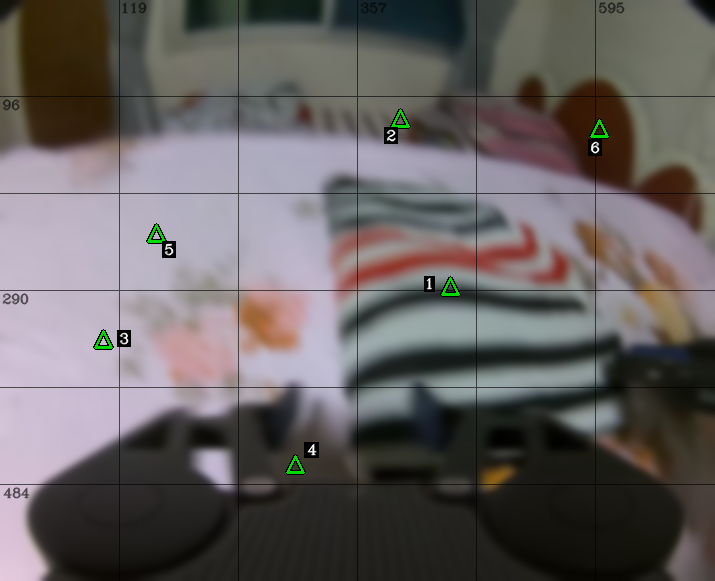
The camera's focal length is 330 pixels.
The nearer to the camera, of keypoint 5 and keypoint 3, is keypoint 3.
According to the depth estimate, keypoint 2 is 160.3 cm from the camera.
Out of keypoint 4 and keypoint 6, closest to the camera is keypoint 4.
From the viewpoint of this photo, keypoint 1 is 21.9 cm away.
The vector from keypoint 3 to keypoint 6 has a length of 165.7 cm.
